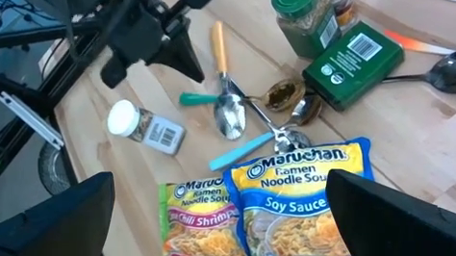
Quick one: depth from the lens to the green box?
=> Close to 0.316m.
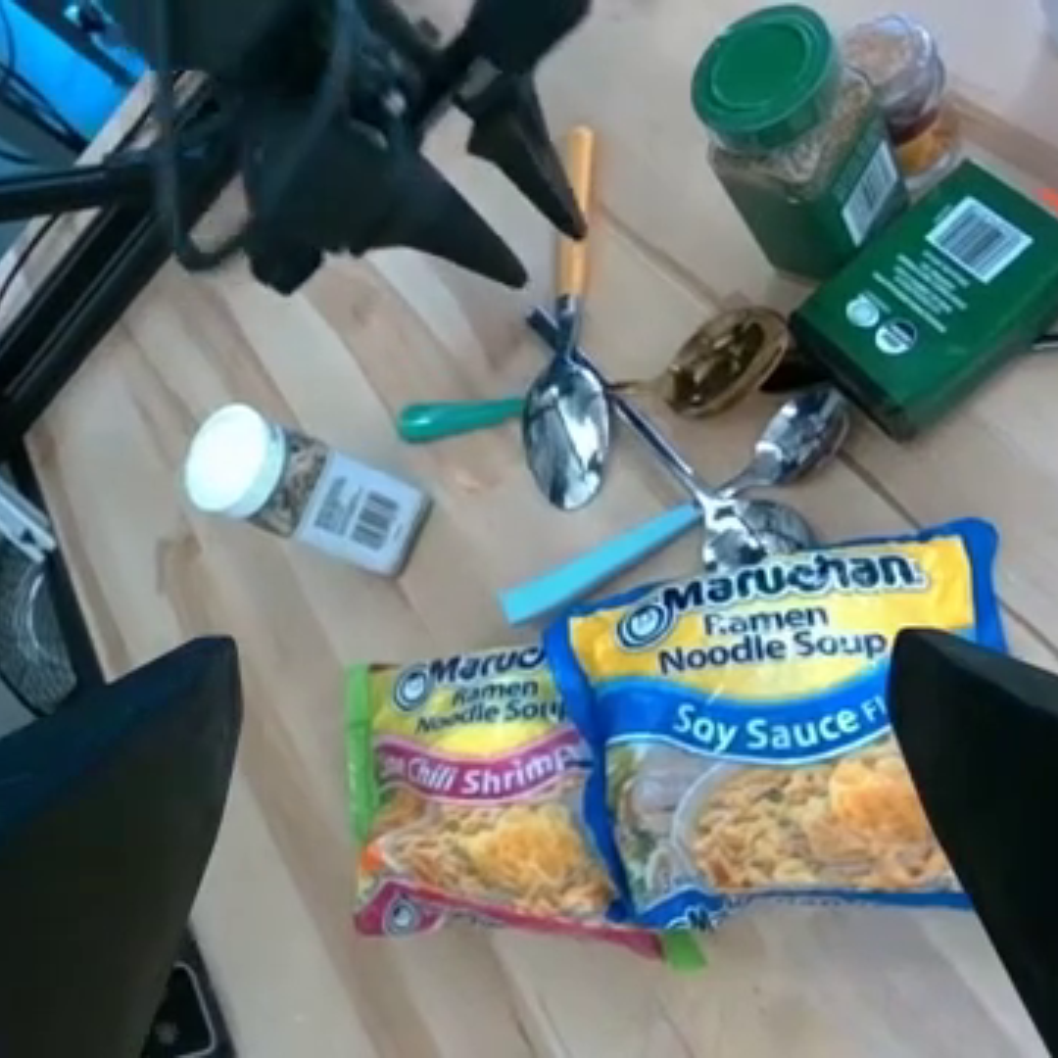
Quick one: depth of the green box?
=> Close to 0.312m.
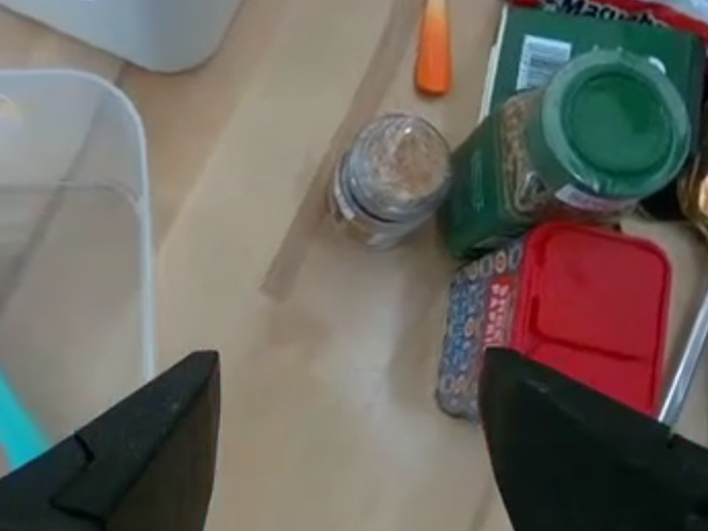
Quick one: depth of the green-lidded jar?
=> Close to 0.184m.
